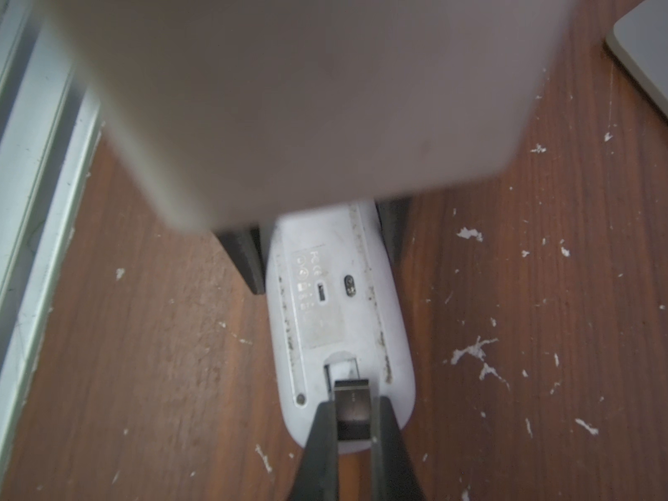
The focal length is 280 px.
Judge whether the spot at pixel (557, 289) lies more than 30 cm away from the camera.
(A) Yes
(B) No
B
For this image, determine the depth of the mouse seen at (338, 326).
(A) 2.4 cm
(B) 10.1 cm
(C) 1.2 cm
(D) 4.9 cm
B
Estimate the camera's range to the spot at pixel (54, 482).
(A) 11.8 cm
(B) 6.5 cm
A
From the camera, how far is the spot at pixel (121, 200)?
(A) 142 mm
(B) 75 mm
A
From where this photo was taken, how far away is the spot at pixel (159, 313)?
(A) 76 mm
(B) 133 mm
B
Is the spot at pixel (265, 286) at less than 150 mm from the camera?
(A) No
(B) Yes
B
